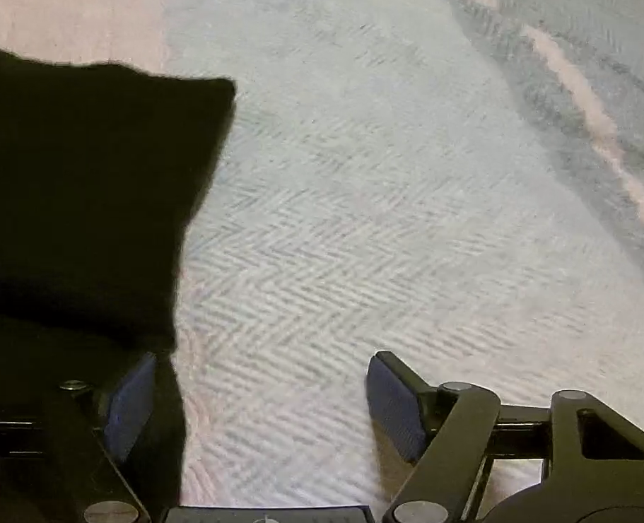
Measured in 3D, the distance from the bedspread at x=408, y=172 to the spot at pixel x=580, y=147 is 12 centimetres.
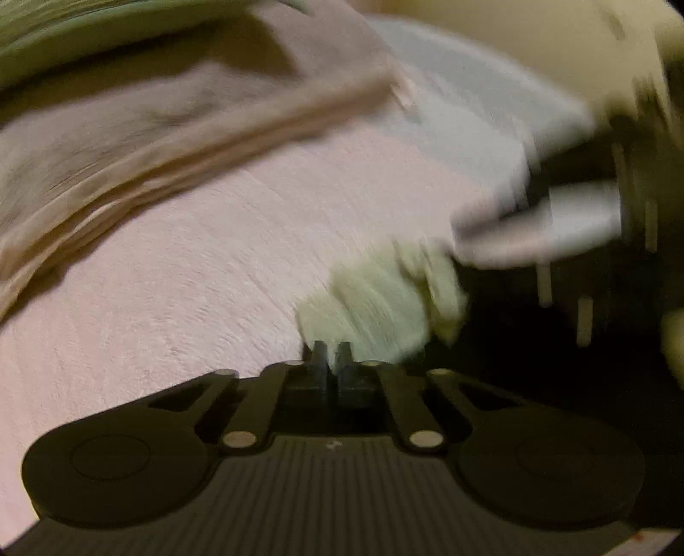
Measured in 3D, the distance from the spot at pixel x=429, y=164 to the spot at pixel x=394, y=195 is 8 centimetres.
